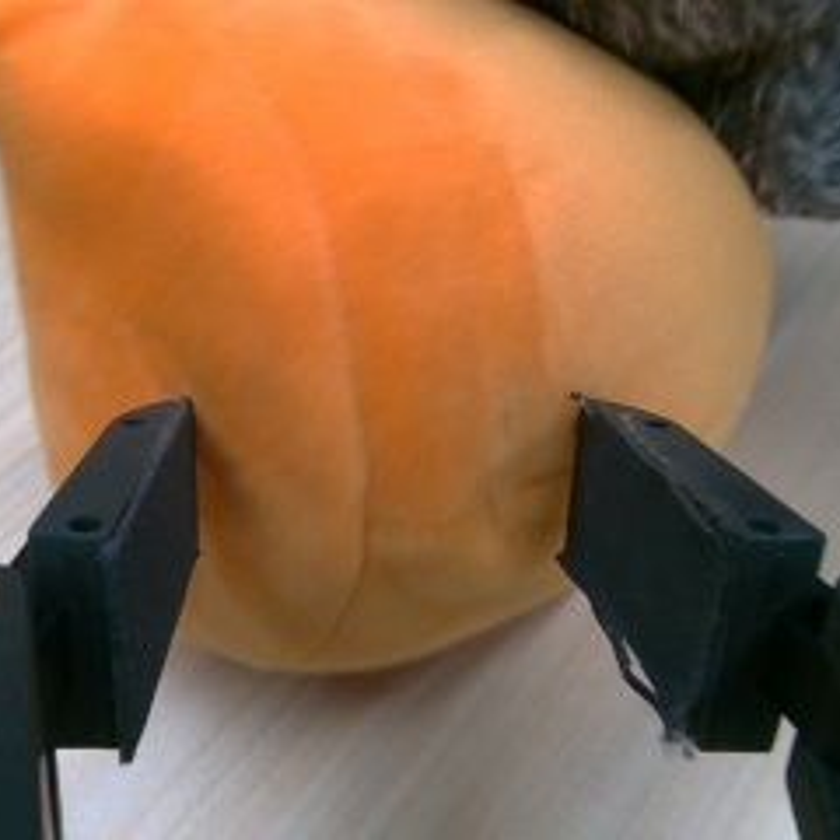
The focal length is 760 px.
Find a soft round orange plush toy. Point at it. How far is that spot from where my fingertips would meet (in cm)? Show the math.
Where the fingertips would meet: pixel (387, 470), depth ≈ 11.4 cm
Soft round orange plush toy: pixel (379, 222), depth ≈ 11.9 cm
Forward = object depth - fingertip depth = 11.9 - 11.4 = 0.5 cm
Right of the fingertips ≈ -0.1 cm
Down from the fingertips ≈ -3.9 cm
Straight-line distance = √(forward² + right² + down²) = √(0.5² + (-0.1)² + (-3.9)²) = 3.9 cm
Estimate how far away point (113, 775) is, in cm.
15.0
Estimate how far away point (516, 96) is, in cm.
12.7
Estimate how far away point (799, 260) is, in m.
0.220
